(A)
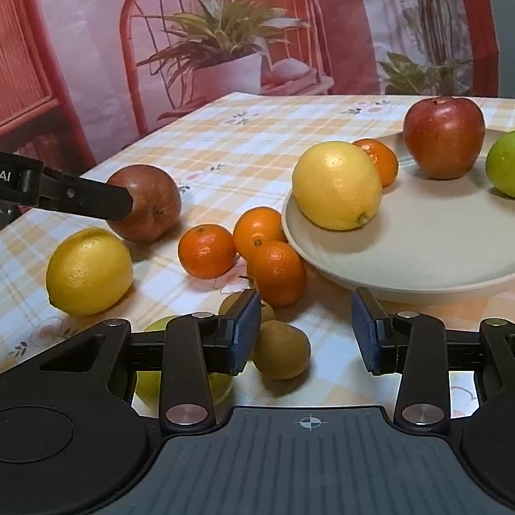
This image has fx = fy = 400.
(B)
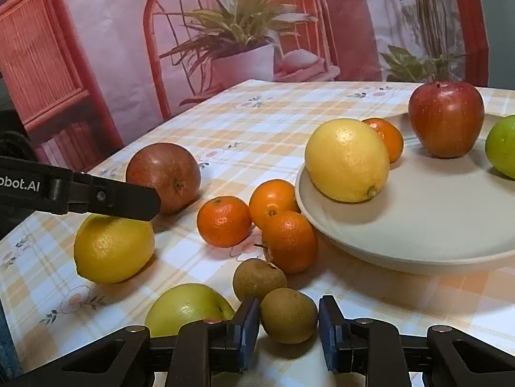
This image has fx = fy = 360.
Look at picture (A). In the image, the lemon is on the right.
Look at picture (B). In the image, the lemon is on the right.
